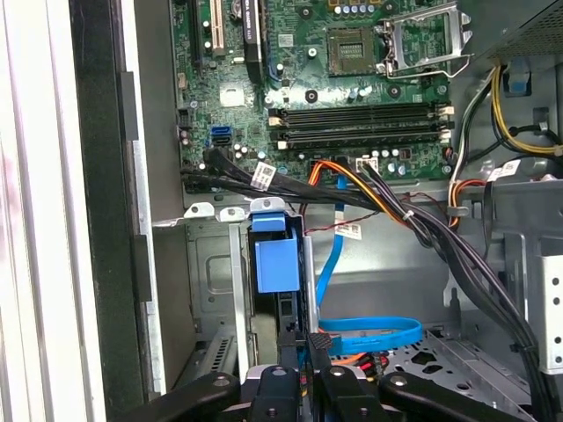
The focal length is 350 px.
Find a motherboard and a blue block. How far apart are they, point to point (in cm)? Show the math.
Motherboard: pixel (290, 83), depth ≈ 31.3 cm
Blue block: pixel (276, 255), depth ≈ 17.6 cm
Gap across the image ≈ 13.8 cm
Depth gap = 31.3 − 17.6 = 13.7 cm
Distance = √(gap across the image² + depth gap²) = √(13.8² + 13.7²) = 19.4 cm
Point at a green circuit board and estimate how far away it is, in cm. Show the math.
Position in the image: (325, 48)
Edges: (177, 90), (448, 90)
Size in pixels = 448 − 177 = 271 px
True size ≈ 24.3 cm
Distance = focal length × true size / size in pixels = 350 × 24.3 / 271 = 31.4 cm
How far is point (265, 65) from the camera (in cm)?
28.3
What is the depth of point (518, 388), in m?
0.232
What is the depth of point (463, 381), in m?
0.248
